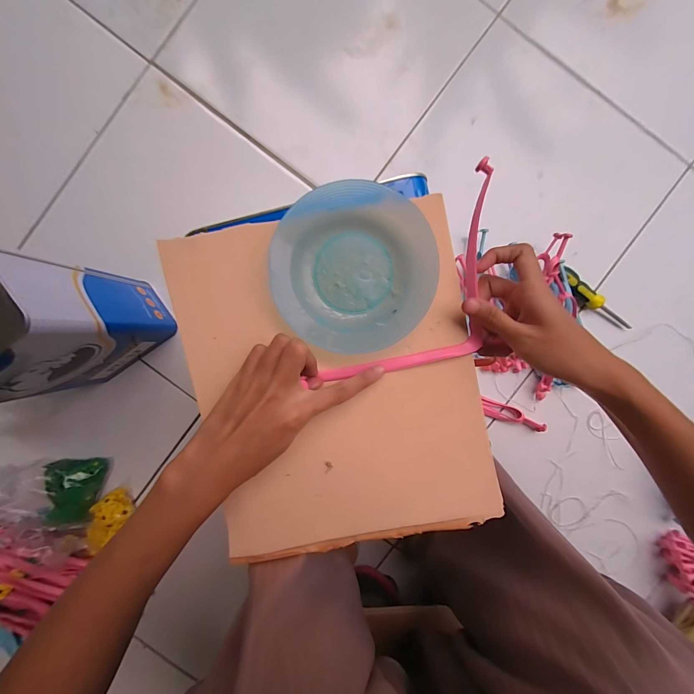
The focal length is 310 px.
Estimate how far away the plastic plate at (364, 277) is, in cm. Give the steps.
Opposite edges: (353, 179), (353, 354)
True span ≈ 14.3 cm
Span in pixels = 354 − 179 = 175 px
Depth = focal length × true span / span in pixels = 310 × 14.3 / 175 = 25.3 cm
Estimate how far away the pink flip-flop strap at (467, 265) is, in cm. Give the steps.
Opposite edges: (488, 157), (315, 384)
True span ≈ 23.9 cm
Span in pixels = √((488 − 315)² + (384 − 157)²) = 285 px
Depth = focal length × true span / span in pixels = 310 × 23.9 / 285 = 26.0 cm
